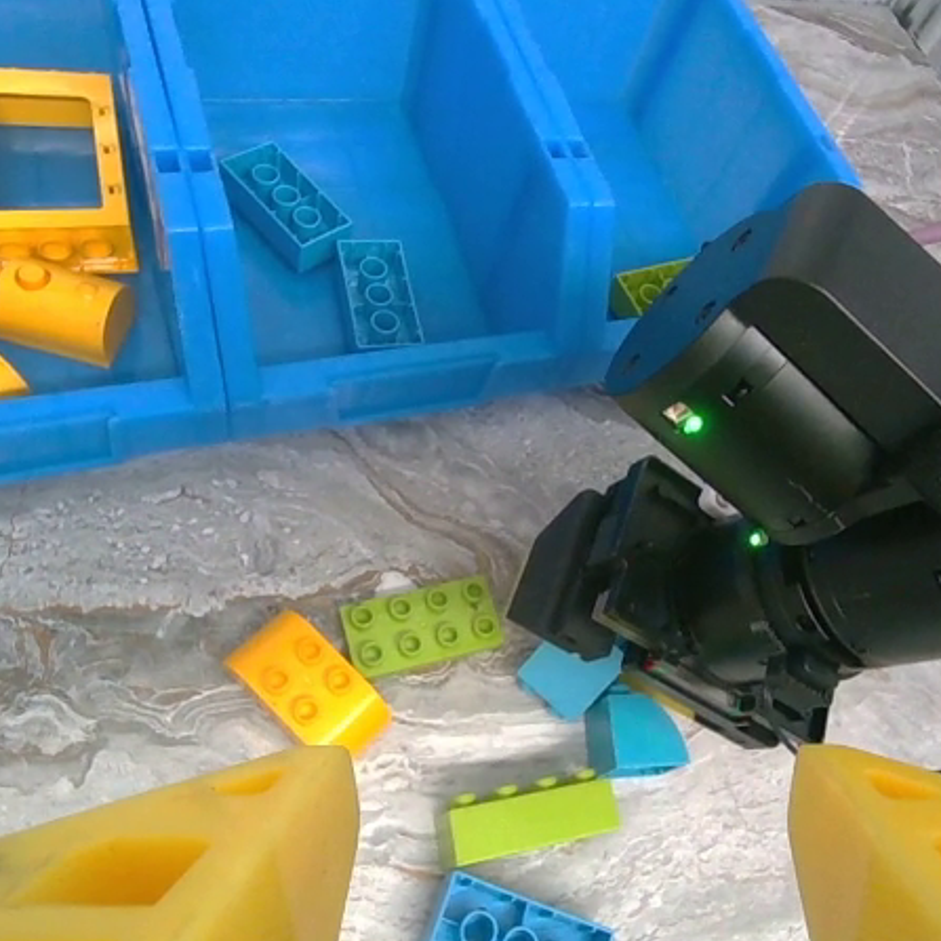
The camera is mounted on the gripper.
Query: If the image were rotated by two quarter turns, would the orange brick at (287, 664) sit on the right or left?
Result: right
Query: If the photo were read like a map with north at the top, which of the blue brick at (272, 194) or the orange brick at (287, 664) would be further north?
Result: the blue brick
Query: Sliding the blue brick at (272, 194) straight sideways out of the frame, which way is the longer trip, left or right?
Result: right
